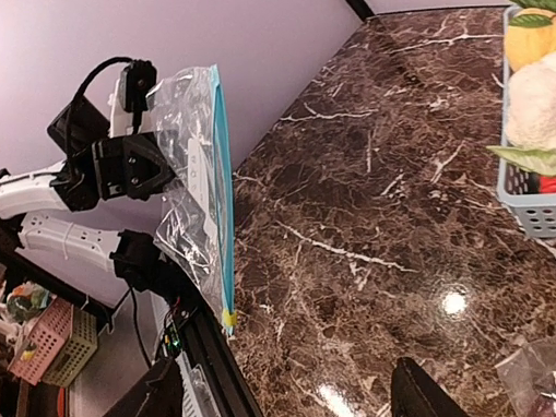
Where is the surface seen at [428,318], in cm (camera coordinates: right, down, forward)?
(14.6, 10.8, 33.5)

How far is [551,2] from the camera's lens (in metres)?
0.267

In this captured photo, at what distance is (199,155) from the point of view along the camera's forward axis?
0.785ft

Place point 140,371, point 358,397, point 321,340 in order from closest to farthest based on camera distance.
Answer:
point 358,397 < point 321,340 < point 140,371

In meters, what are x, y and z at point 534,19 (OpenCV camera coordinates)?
(0.238, -0.172, 0.258)

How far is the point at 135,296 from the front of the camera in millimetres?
822

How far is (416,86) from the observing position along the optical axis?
0.543 meters

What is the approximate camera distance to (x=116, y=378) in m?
0.679

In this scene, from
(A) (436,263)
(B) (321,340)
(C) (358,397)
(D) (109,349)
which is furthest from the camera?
(D) (109,349)

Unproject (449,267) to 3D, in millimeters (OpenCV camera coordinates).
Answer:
(172, 62, 348)

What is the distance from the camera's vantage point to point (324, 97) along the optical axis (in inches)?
28.87

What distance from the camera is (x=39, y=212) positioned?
58.3 cm

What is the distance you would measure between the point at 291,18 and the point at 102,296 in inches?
32.40

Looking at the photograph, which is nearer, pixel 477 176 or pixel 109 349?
pixel 477 176

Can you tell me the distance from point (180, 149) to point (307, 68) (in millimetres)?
676

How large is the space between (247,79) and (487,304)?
27.22 inches

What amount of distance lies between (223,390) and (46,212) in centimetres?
43.9

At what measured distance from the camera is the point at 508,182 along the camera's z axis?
26.8 centimetres

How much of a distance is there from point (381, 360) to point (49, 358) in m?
0.785

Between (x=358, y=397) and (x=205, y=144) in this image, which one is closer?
(x=205, y=144)

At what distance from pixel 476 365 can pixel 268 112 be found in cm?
71.1

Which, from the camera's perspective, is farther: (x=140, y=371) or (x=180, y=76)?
(x=140, y=371)

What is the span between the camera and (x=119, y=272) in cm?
59.4
